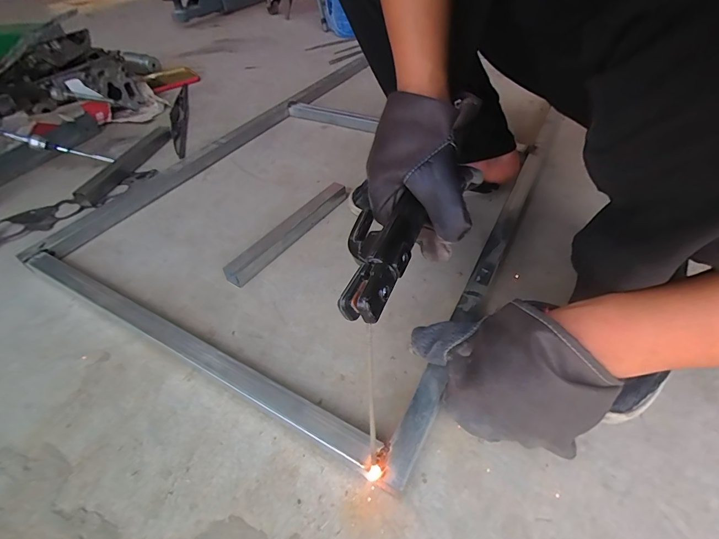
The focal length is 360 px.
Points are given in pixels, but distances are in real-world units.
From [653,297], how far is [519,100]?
2.421 ft

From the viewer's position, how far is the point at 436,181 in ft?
0.97

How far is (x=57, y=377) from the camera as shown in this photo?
0.41m

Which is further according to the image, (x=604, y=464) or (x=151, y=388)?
(x=151, y=388)

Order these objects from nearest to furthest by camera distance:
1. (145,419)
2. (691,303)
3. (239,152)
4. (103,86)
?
(691,303) < (145,419) < (239,152) < (103,86)

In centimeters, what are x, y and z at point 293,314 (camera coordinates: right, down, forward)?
(-8.2, 5.6, 45.0)

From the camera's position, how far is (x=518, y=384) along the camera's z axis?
0.898 feet

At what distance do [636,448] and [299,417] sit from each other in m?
0.30

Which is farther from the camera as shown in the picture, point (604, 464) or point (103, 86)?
point (103, 86)

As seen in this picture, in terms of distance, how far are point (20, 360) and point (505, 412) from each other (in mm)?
528

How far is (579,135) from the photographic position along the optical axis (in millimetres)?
724

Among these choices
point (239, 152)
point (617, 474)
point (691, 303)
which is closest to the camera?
point (691, 303)

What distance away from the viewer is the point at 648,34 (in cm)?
13.2

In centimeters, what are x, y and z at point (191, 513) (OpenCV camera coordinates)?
(-14.3, 20.7, 30.8)

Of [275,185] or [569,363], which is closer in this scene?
[569,363]

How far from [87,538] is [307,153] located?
2.071 ft

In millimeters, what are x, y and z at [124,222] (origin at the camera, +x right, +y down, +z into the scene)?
(-385, -76, 595)

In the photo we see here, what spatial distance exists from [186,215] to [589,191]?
0.66 meters

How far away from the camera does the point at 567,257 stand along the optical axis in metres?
0.49

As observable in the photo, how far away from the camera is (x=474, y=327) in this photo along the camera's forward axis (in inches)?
12.79

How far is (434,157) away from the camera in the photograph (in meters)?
0.30

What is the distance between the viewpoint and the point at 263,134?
0.80 metres

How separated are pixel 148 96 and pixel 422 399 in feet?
3.53
